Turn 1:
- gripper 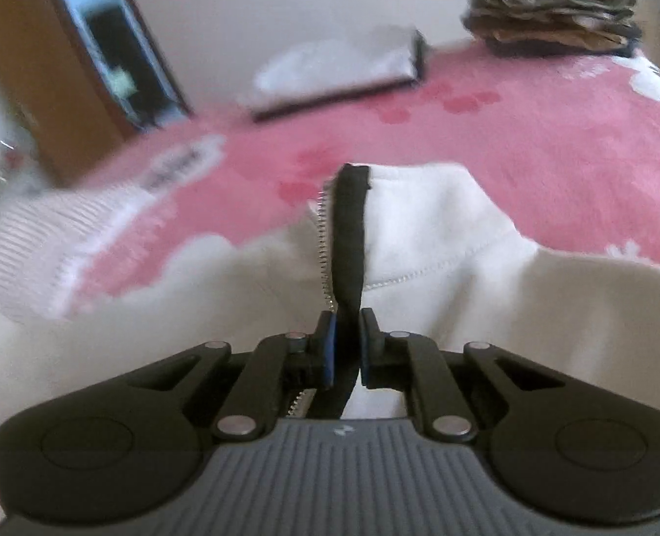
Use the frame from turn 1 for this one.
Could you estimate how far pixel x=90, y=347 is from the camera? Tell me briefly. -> In camera coordinates, pixel x=90, y=347 has a depth of 25 cm.
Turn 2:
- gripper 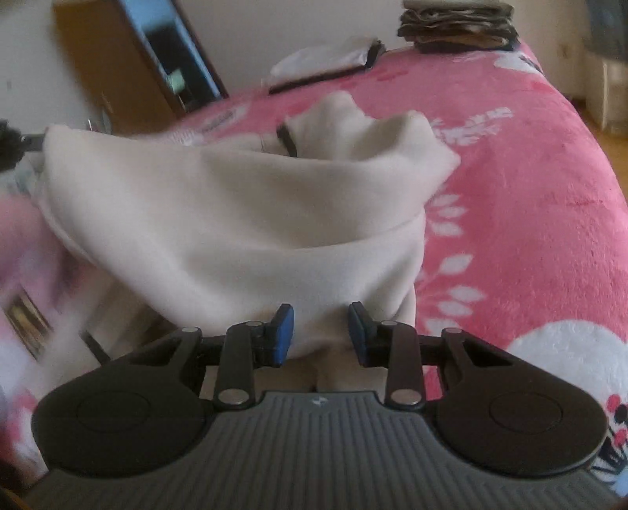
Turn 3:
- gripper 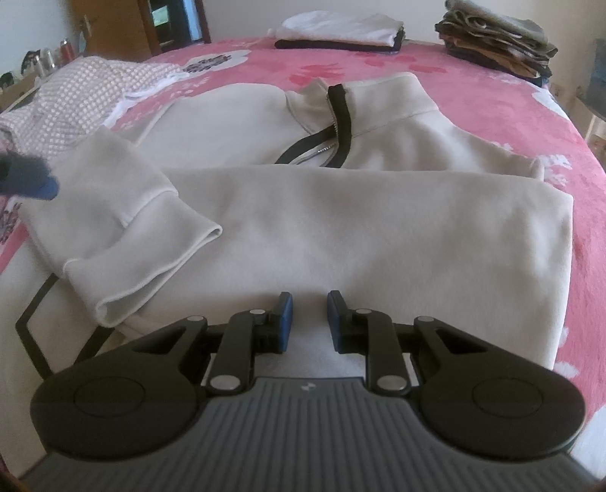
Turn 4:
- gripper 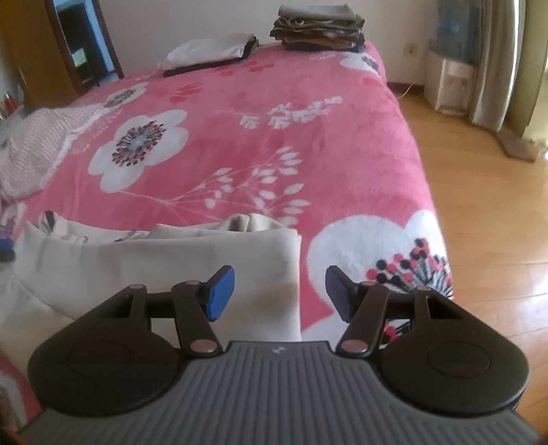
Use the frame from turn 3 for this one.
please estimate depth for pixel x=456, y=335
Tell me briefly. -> Along the camera's viewing axis, pixel x=456, y=335 is 7 cm out.
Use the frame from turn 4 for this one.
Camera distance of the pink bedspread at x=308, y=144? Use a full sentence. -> The camera is separated from the pink bedspread at x=308, y=144 by 33 cm.
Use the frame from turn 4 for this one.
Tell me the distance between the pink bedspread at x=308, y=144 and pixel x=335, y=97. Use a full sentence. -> In the real scene, the pink bedspread at x=308, y=144 and pixel x=335, y=97 are separated by 15 cm, point to point.
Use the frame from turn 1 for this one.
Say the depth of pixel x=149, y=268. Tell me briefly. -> Along the camera's viewing axis, pixel x=149, y=268 is 37 cm out.
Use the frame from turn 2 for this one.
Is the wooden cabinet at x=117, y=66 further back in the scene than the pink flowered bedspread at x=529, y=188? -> yep
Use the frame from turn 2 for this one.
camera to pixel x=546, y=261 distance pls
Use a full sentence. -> Seen from the camera, pixel x=546, y=261 lies at a depth of 14 cm.
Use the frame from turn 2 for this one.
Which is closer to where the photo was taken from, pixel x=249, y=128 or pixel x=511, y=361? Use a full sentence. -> Comparing pixel x=249, y=128 with pixel x=511, y=361, the nearer to the camera is pixel x=511, y=361.
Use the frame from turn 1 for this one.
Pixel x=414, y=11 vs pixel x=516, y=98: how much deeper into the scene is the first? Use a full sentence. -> The depth offset of pixel x=414, y=11 relative to pixel x=516, y=98 is 73 cm.
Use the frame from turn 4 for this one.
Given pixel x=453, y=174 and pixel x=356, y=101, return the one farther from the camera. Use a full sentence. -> Between pixel x=453, y=174 and pixel x=356, y=101, the more distant from the lens is pixel x=453, y=174.
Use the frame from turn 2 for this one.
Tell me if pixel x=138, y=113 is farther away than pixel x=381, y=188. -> yep
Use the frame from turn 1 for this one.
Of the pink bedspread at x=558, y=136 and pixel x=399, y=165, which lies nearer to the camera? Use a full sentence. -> Between the pink bedspread at x=558, y=136 and pixel x=399, y=165, the lens is nearest to the pink bedspread at x=558, y=136.
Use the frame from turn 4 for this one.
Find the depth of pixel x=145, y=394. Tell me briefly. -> Along the camera's viewing axis, pixel x=145, y=394 is 4 cm out.
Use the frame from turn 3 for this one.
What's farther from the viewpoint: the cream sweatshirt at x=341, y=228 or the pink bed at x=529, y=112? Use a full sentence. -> Between the pink bed at x=529, y=112 and the cream sweatshirt at x=341, y=228, the one that lies farther from the camera is the pink bed.
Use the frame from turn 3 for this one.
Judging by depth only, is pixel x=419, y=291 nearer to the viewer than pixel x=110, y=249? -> yep
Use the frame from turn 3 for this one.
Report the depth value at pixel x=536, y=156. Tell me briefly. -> The camera is separated from pixel x=536, y=156 by 22 cm.
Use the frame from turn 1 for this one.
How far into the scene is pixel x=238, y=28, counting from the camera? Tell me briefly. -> Looking through the camera, pixel x=238, y=28 is about 134 cm away.
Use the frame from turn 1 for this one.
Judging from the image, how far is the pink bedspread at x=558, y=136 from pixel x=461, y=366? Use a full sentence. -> Measured in 3D, the distance from the pink bedspread at x=558, y=136 to pixel x=461, y=366 is 29 cm.
